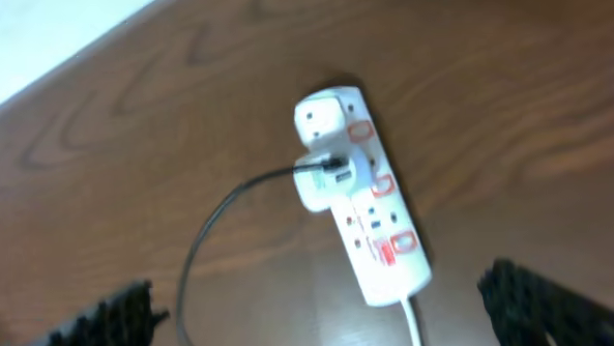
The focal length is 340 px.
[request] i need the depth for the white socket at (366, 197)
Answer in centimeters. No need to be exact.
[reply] 31 cm
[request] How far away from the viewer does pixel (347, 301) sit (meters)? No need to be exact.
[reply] 0.34 m
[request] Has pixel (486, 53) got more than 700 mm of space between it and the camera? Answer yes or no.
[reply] no
